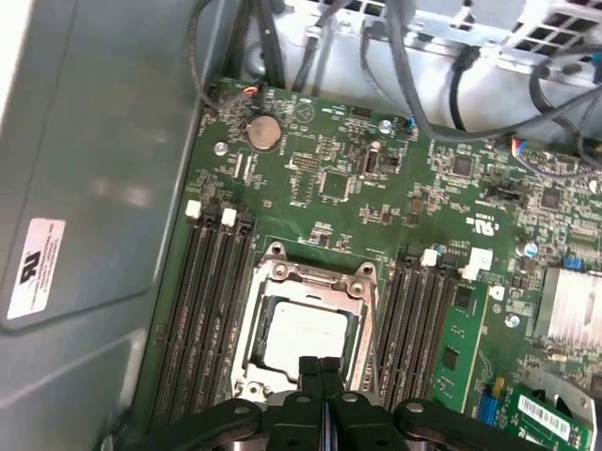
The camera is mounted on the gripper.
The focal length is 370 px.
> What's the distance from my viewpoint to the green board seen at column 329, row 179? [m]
The green board seen at column 329, row 179 sits about 0.226 m away.
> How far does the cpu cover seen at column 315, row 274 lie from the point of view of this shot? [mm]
Depth: 218 mm.
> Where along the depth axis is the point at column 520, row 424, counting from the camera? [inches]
It's about 7.5 in away.
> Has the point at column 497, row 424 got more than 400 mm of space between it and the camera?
no
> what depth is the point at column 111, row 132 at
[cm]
It's roughly 13.9 cm from the lens.
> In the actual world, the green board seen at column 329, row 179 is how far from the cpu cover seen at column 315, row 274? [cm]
I get 5.8 cm.
